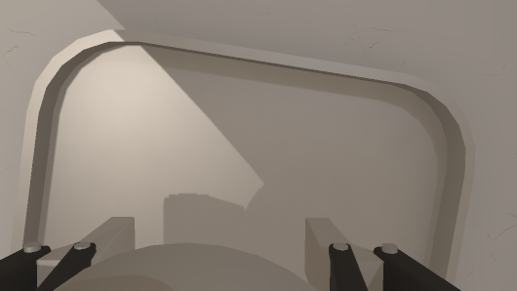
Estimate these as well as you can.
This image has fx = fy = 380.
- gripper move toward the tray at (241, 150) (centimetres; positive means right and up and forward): [1, 3, 7]
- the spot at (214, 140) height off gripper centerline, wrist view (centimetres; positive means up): 3
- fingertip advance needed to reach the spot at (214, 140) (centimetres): 7
